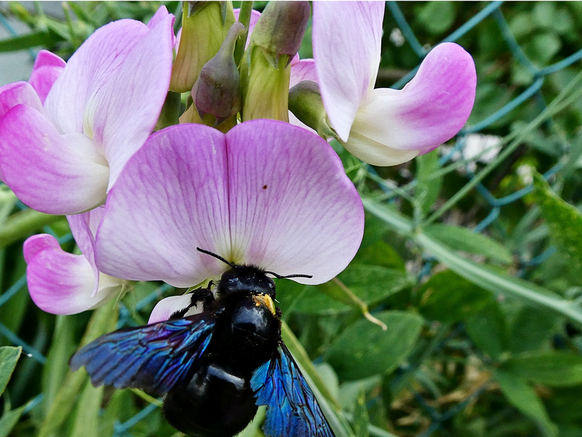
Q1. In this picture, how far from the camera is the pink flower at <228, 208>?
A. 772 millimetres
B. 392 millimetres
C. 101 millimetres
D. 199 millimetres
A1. C. 101 millimetres

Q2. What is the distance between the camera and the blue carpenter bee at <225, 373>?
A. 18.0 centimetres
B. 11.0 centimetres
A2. B. 11.0 centimetres

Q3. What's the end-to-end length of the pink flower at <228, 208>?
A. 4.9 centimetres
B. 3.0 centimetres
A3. B. 3.0 centimetres

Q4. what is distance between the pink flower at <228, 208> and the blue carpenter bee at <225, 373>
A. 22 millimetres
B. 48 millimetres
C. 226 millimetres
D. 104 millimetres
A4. A. 22 millimetres

